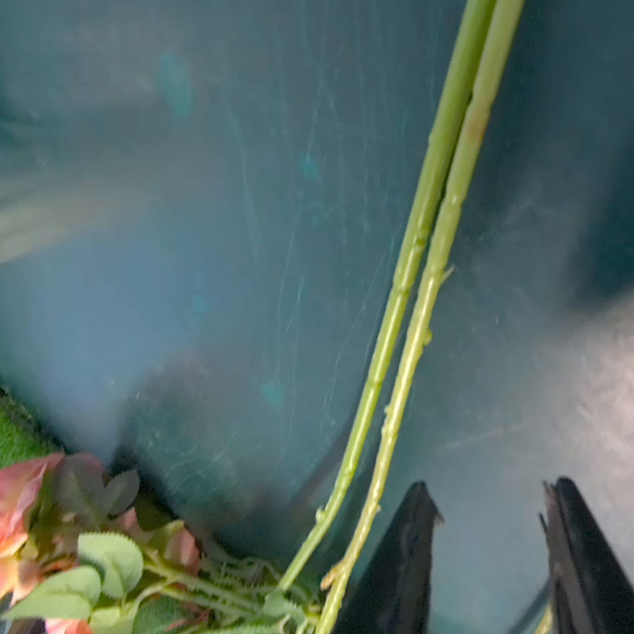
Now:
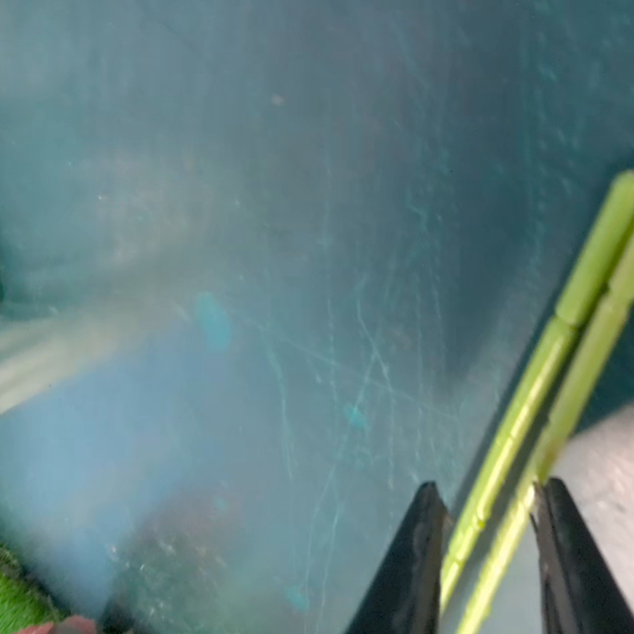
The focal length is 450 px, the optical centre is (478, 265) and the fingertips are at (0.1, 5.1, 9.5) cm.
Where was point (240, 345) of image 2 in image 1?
[201, 109]
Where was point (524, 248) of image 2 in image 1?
out of view
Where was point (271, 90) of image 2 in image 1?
out of view
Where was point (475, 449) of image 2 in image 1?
[415, 175]
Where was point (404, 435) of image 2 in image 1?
[352, 176]
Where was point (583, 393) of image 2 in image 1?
[502, 52]
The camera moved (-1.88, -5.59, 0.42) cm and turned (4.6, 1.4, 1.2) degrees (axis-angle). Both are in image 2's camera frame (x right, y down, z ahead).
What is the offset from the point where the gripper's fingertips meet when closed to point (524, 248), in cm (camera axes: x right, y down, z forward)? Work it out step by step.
In image 1: out of view, so can't triangulate
Depth: about 9.1 cm
Right of the camera = (x - centre x) * depth / focal length = (524 - 478) * 9.1 / 450 = 0.9 cm
Down from the camera = (y - centre y) * depth / focal length = (248 - 265) * 9.1 / 450 = -0.3 cm
From the fingertips = (right, down, depth) - fingertips = (0.9, -0.3, 9.1) - (0.1, 5.1, 9.5) = (0.8, -5.4, -0.4) cm
Would closing now pinch that exact spot? no
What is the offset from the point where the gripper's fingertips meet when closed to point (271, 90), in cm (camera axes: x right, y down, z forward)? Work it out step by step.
In image 1: out of view, so can't triangulate
Depth: about 10.3 cm
Right of the camera: about -4.7 cm
Down from the camera: about -3.7 cm
From the fingertips = (right, down, depth) - fingertips = (-4.7, -3.7, 10.3) - (0.1, 5.1, 9.5) = (-4.8, -8.8, 0.8) cm
Would closing now pinch that exact spot? no
